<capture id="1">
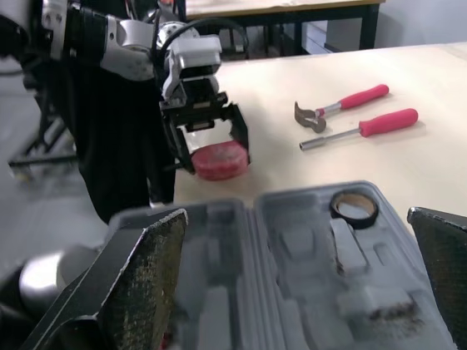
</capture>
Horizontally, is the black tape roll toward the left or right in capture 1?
right
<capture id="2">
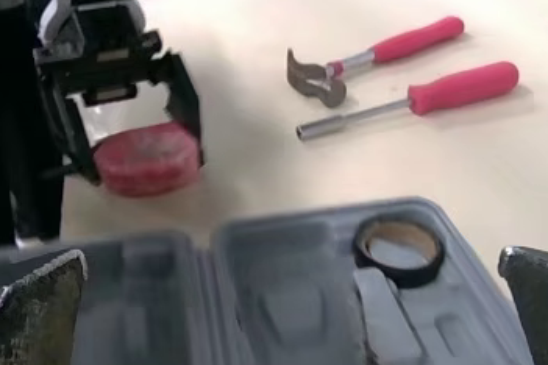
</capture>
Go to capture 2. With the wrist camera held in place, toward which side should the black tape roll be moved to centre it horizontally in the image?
left
